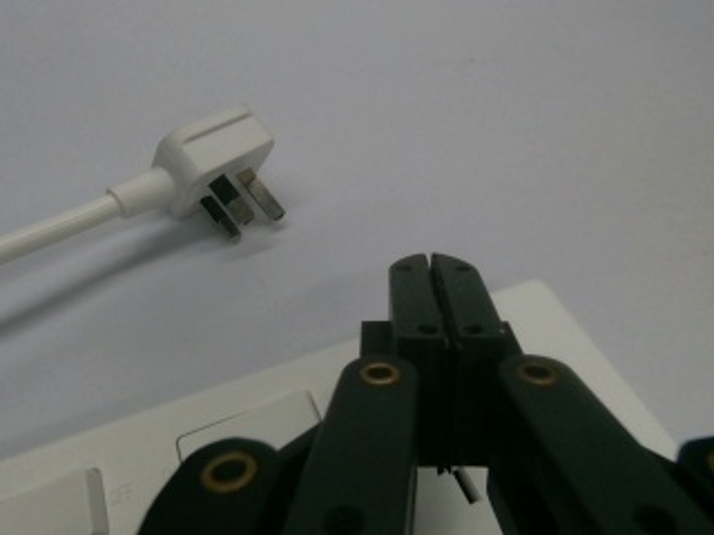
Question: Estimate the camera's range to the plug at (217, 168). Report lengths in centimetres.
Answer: Somewhere near 15.3 cm.

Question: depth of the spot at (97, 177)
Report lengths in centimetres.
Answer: It's roughly 18.7 cm from the lens.

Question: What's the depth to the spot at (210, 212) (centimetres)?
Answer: It's roughly 16.8 cm from the lens.

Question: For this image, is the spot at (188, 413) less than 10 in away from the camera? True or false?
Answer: True

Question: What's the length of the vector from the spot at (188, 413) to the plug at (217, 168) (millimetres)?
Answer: I get 78 mm.

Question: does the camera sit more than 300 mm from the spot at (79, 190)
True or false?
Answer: False

